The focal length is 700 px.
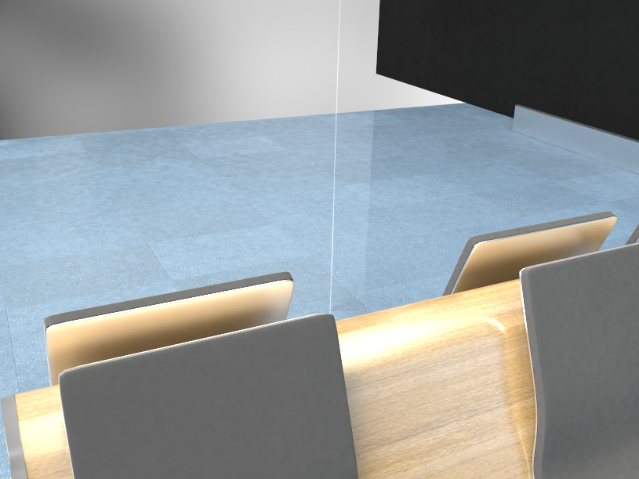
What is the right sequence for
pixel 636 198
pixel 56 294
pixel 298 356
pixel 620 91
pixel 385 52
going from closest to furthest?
1. pixel 298 356
2. pixel 56 294
3. pixel 636 198
4. pixel 620 91
5. pixel 385 52

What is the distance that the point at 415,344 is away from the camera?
58.0 inches

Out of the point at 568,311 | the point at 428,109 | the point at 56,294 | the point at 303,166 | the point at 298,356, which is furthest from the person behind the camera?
the point at 428,109

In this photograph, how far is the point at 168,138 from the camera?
19.4 feet

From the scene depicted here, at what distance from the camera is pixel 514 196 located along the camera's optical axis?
186 inches

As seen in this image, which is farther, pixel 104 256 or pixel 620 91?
pixel 620 91

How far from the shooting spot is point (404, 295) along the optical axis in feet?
10.9

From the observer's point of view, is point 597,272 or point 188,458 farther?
point 597,272

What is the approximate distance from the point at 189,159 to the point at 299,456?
4297 mm

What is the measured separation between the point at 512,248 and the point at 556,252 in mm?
183

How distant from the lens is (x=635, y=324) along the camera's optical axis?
5.38 ft

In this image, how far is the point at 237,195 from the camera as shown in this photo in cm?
460

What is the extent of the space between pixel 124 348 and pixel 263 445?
0.35 m

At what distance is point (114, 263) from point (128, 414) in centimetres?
256

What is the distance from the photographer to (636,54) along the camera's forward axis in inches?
219

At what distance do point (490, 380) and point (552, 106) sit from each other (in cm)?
548

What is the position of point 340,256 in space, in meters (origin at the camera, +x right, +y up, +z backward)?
(0.11, -0.09, -3.73)

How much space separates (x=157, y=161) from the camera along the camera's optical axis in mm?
5265

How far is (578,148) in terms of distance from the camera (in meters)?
5.78

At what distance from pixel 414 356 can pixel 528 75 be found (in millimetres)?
5845

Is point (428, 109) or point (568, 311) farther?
point (428, 109)

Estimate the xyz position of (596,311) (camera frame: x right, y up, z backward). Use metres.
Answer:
(0.64, -0.17, -1.59)

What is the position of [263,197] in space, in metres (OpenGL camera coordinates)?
(-0.37, 0.28, -4.59)
